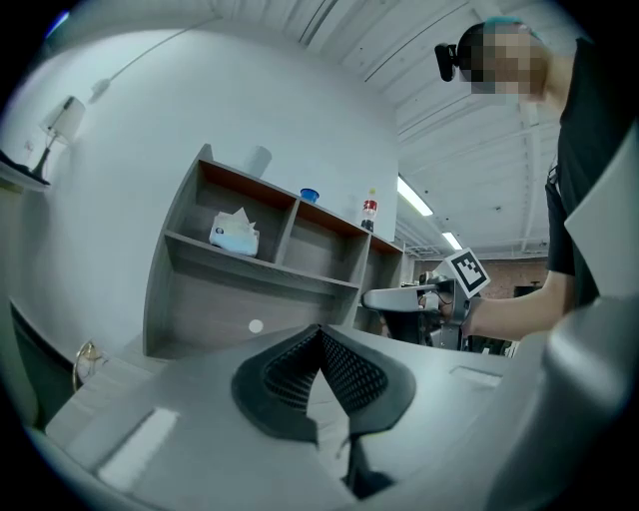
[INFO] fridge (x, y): Not in the image
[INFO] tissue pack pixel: (x=235, y=233)
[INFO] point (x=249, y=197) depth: 18.9 inches
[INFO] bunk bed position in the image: Can't see any bunk bed
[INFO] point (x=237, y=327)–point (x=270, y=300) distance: 5.8 inches
